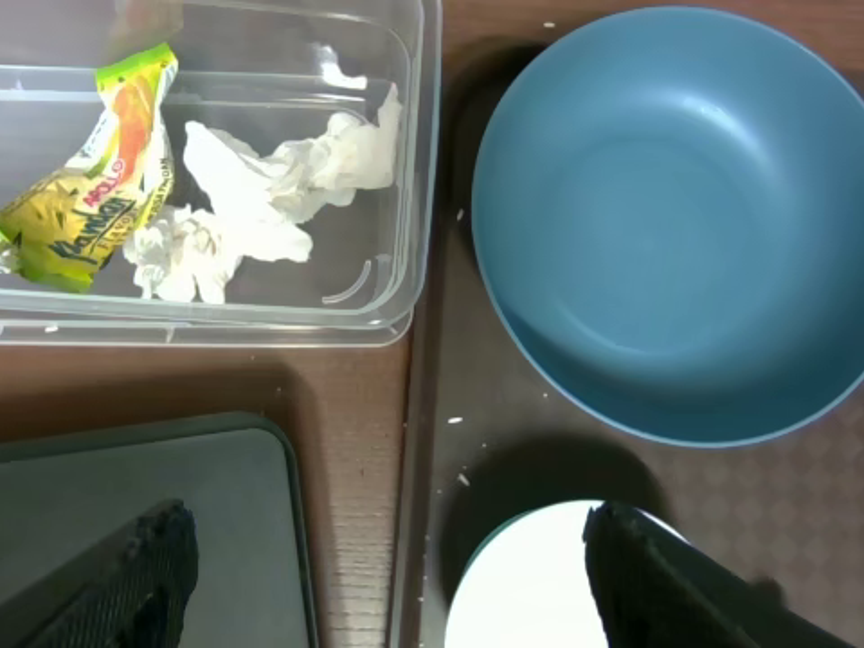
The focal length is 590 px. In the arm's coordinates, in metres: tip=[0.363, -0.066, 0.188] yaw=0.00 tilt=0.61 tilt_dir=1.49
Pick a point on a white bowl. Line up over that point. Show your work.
White bowl: pixel (540, 576)
Spot straight below the gripper: (362, 451)
Offset right in the image ≈ 0.086 m
Offset up in the image ≈ -0.057 m
Image right, in the arm's axes = (cos(yaw), sin(yaw)) = (cos(0.00), sin(0.00)) = (1.000, 0.000)
Image up, in the arm's axes = (-sin(yaw), cos(yaw)) = (0.000, 1.000)
Move = offset right × image right + offset up × image up = 0.086 × (1.000, 0.000) + (-0.057) × (0.000, 1.000) = (0.086, -0.057) m
New position = tip + move = (0.363, -0.066) + (0.086, -0.057) = (0.449, -0.123) m
Distance to move = √(0.086² + (-0.057)²) = 0.103 m
Lined up before the move (within 0.02 m)? 0.103 ≥ 0.02, so no
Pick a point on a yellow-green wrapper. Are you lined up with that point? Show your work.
Yellow-green wrapper: pixel (80, 171)
Spot straight below the gripper: (362, 451)
Offset right in the image ≈ -0.131 m
Offset up in the image ≈ 0.125 m
Image right, in the arm's axes = (cos(yaw), sin(yaw)) = (cos(0.00), sin(0.00)) = (1.000, 0.000)
Image up, in the arm's axes = (-sin(yaw), cos(yaw)) = (0.000, 1.000)
Move = offset right × image right + offset up × image up = -0.131 × (1.000, 0.000) + 0.125 × (0.000, 1.000) = (-0.131, 0.125) m
New position = tip + move = (0.363, -0.066) + (-0.131, 0.125) = (0.232, 0.059) m
Distance to move = √((-0.131)² + 0.125²) = 0.181 m
Lined up (within 0.02 m)? 0.181 ≥ 0.02, so no
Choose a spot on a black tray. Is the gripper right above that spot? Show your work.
Black tray: pixel (45, 530)
Spot straight below the gripper: (362, 451)
Offset right in the image ≈ -0.150 m
Offset up in the image ≈ -0.039 m
Image right, in the arm's axes = (cos(yaw), sin(yaw)) = (cos(0.00), sin(0.00)) = (1.000, 0.000)
Image up, in the arm's axes = (-sin(yaw), cos(yaw)) = (0.000, 1.000)
Move = offset right × image right + offset up × image up = -0.150 × (1.000, 0.000) + (-0.039) × (0.000, 1.000) = (-0.150, -0.039) m
New position = tip + move = (0.363, -0.066) + (-0.150, -0.039) = (0.213, -0.105) m
Distance to move = √((-0.150)² + (-0.039)²) = 0.155 m
Lined up (within 0.02 m)? 0.155 ≥ 0.02, so no
